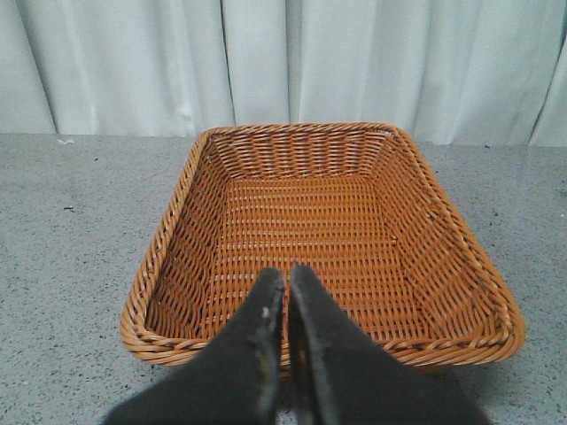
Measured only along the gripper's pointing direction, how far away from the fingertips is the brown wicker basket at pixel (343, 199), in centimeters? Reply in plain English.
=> In the gripper's forward direction, the gap from the tips to the brown wicker basket at pixel (343, 199) measures 35.1 cm.
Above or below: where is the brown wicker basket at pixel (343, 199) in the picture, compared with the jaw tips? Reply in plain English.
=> The brown wicker basket at pixel (343, 199) appears above the jaw tips in the picture.
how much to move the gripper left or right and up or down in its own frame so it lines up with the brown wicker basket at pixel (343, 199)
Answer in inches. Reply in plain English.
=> The in-plane displacement from the gripper axis to the brown wicker basket at pixel (343, 199) amounts to 2.8 in right and 4.0 in down.
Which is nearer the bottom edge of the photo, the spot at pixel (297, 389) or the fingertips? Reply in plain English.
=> The spot at pixel (297, 389) is nearer the bottom of the photo than the fingertips.
